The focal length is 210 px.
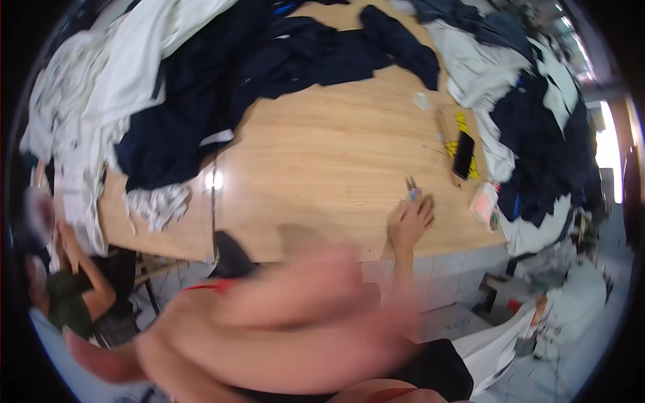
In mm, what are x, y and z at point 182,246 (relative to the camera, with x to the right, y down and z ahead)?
(-400, 130, 468)

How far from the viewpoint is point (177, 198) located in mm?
445

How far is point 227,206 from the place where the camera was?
0.489 m

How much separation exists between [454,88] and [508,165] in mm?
348

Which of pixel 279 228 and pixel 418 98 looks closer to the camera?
pixel 279 228

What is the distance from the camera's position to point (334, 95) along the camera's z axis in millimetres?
520

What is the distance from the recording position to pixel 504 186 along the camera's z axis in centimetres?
58.1

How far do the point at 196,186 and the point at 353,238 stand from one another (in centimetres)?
43.7

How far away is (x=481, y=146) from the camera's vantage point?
0.575 m

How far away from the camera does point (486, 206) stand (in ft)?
1.854

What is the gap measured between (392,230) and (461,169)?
0.310 meters

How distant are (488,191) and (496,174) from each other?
0.106 meters

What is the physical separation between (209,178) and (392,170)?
19.46 inches

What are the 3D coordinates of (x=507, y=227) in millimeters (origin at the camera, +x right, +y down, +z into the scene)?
(792, 116, 627)

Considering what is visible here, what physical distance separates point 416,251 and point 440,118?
432 millimetres

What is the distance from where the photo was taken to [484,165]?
22.81 inches

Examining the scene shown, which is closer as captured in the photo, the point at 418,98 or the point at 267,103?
the point at 267,103

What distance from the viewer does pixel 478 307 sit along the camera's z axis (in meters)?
1.552

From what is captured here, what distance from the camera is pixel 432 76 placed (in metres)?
0.542

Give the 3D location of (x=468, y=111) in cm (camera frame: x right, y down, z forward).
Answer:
(52.4, -32.5, 56.8)
